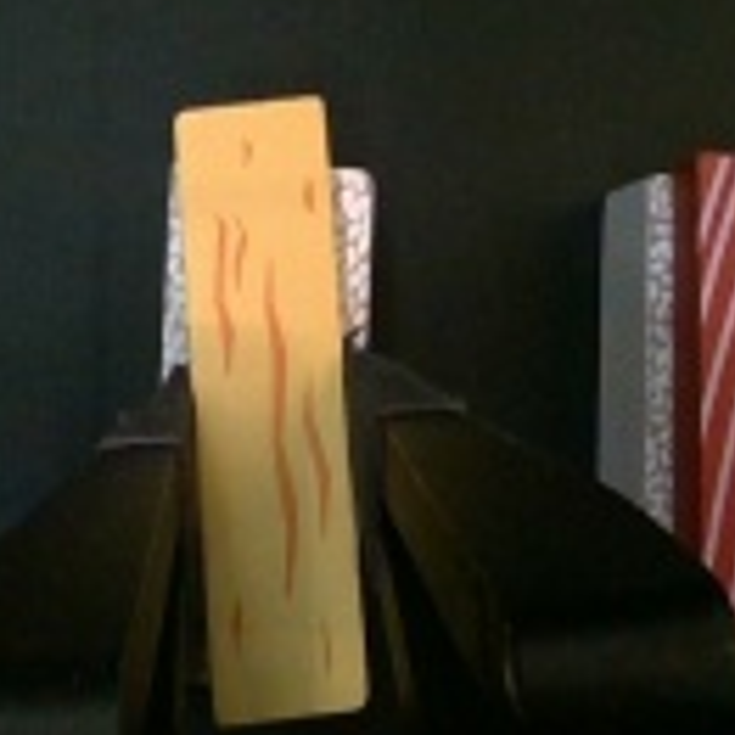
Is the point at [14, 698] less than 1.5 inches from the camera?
No
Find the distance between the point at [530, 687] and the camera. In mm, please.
About 76 millimetres
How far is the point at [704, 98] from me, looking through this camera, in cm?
About 18.9 centimetres
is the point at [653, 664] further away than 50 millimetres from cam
Yes
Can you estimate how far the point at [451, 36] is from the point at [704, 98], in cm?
About 5.4 centimetres
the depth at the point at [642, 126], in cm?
About 18.7 centimetres
